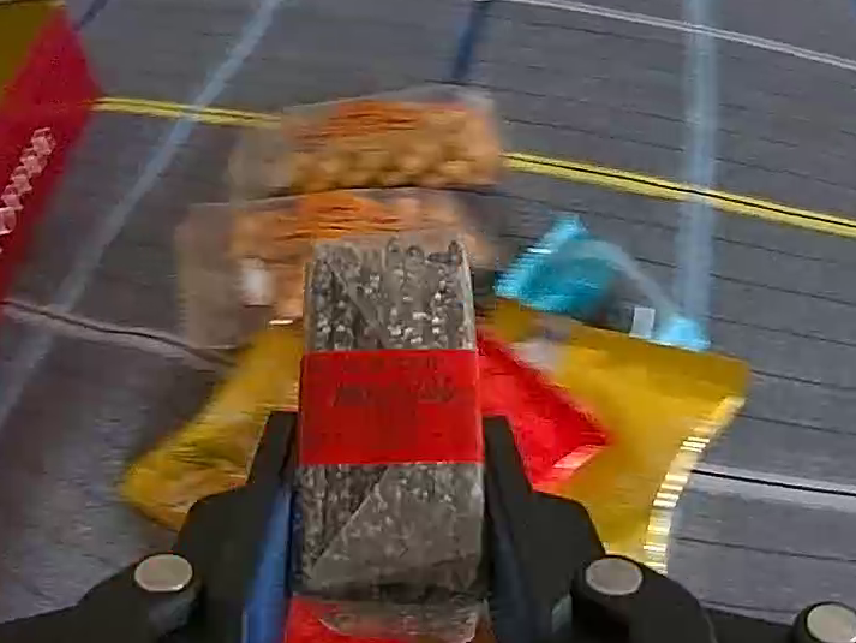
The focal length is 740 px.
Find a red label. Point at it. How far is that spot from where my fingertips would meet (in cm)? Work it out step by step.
Where the fingertips would meet: pixel (390, 441), depth ≈ 12.9 cm
Red label: pixel (369, 406), depth ≈ 10.7 cm
Forward = object depth − fingertip depth = 10.7 − 12.9 = -2.2 cm
Right of the fingertips ≈ -0.3 cm
Down from the fingertips ≈ -1.2 cm
Distance = √(forward² + right² + down²) = √((-2.2)² + (-0.3)² + (-1.2)²) = 2.5 cm
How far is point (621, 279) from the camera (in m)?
0.205
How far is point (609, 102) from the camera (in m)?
0.288
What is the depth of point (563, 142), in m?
0.276
